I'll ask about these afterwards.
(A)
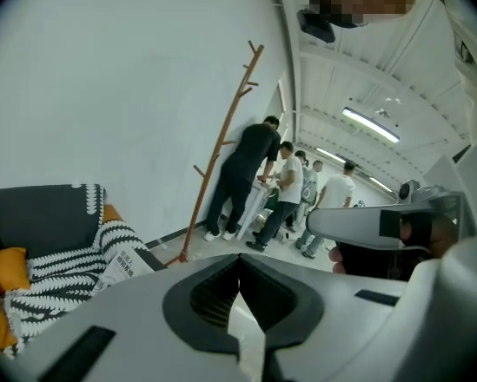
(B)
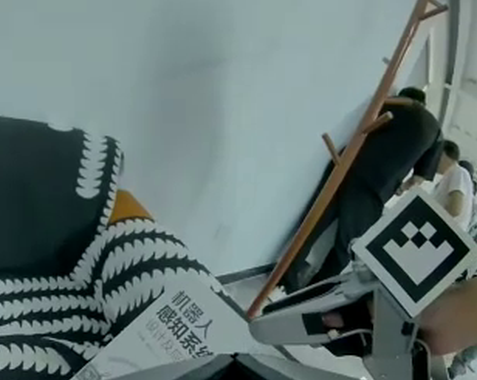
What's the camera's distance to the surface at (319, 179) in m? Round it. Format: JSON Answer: {"estimate_m": 1.3}
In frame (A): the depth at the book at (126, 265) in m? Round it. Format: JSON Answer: {"estimate_m": 0.3}
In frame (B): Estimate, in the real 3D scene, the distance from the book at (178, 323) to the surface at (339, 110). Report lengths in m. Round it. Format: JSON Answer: {"estimate_m": 1.1}
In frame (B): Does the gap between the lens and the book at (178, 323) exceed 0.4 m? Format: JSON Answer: {"estimate": false}
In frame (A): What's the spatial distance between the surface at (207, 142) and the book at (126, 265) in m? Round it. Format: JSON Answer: {"estimate_m": 1.0}
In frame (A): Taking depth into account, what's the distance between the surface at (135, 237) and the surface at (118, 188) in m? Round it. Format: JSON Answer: {"estimate_m": 0.3}
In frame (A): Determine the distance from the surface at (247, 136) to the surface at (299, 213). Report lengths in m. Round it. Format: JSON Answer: {"estimate_m": 1.5}
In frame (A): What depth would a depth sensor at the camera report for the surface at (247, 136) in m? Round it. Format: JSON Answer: {"estimate_m": 1.4}
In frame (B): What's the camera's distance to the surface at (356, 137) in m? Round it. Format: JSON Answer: {"estimate_m": 0.6}
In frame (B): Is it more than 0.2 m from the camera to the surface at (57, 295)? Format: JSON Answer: {"estimate": true}
